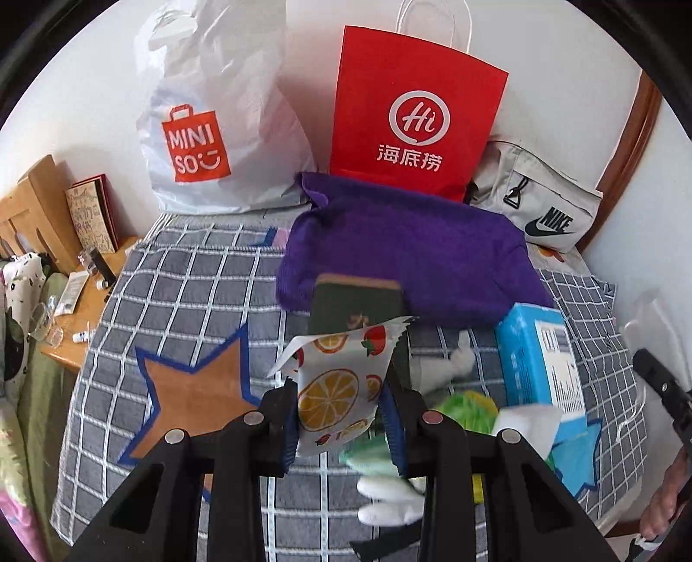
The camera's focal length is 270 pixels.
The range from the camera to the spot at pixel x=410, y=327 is 28 cm.
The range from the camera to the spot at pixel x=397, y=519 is 15 cm.
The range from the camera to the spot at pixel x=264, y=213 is 36 cm.
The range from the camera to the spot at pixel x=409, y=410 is 9 cm.
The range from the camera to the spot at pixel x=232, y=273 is 29 cm.
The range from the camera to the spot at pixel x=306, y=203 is 38 cm.
